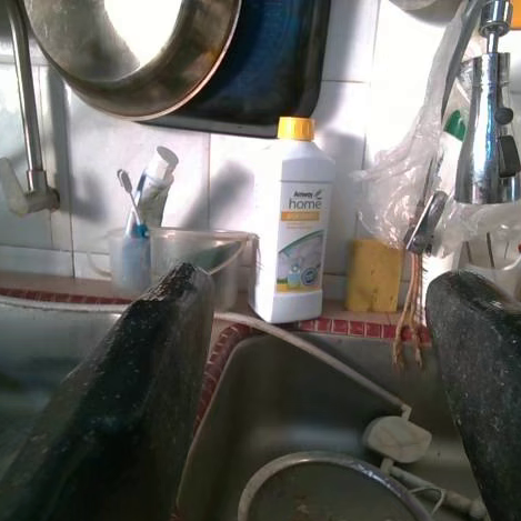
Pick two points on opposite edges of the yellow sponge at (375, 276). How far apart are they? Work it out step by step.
Physical span ≈ 6.4 cm
Edge pixels: (348, 273), (400, 279)
Apparent span = √((400 - 348)² + (279 - 273)²) = 52 px
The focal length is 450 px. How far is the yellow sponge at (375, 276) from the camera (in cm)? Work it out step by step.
Distance from the camera = focal length × physical span / apparent span = 450 × 6.4 / 52 = 55.4 cm
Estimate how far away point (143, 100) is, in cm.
51.1
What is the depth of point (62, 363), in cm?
55.8
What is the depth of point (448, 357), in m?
0.091
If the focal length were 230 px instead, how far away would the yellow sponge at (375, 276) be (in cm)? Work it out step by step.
Distance from the camera = focal length × physical span / apparent span = 230 × 6.4 / 52 = 28.3 cm
